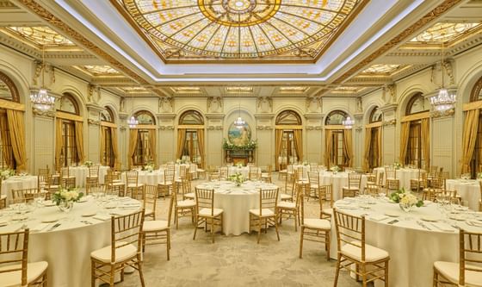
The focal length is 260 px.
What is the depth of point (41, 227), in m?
2.833
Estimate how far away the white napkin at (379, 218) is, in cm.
324.6
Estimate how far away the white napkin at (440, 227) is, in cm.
285.7
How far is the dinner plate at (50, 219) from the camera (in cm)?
312.5
